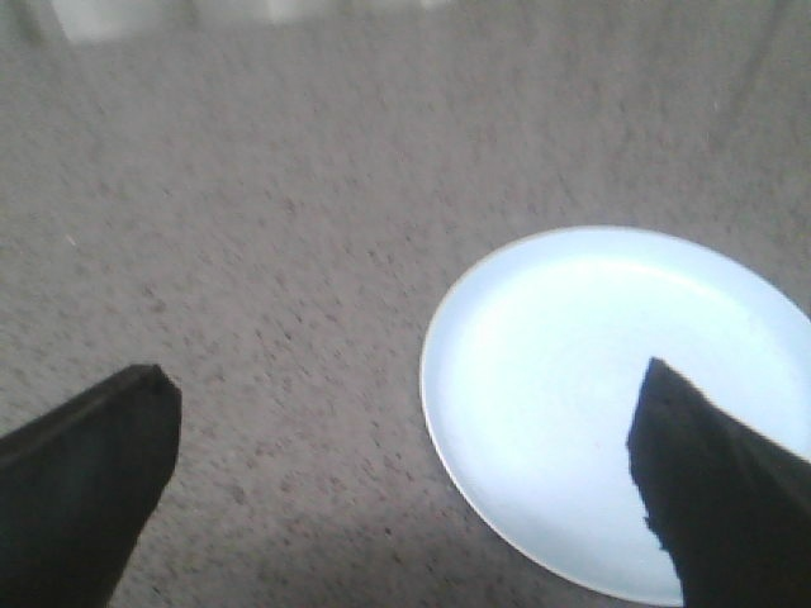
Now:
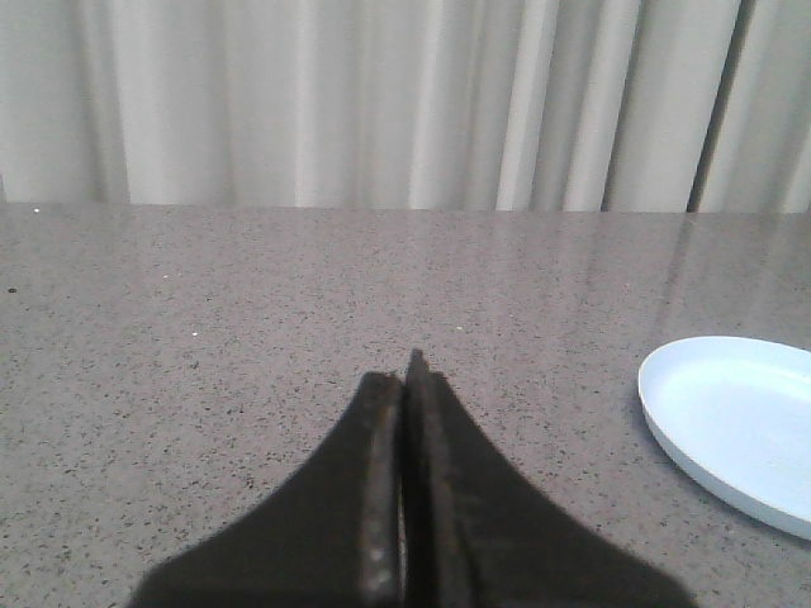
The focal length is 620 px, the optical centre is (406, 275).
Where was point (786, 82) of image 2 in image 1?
out of view
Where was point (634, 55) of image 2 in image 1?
out of view
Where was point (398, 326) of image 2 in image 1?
[416, 212]
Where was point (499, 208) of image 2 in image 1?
out of view
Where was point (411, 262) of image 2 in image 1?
[427, 93]
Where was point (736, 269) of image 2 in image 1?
out of view
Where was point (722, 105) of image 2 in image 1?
out of view
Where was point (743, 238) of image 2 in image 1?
out of view
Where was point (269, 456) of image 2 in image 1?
[266, 454]
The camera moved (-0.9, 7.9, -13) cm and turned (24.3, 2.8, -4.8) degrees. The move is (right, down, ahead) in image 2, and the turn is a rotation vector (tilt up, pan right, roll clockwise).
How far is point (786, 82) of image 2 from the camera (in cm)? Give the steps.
Same point in image 1: out of view, so can't triangulate
Estimated depth ≈ 73.0 cm
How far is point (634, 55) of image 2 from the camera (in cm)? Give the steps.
Same point in image 1: out of view, so can't triangulate
Estimated depth ≈ 69.2 cm
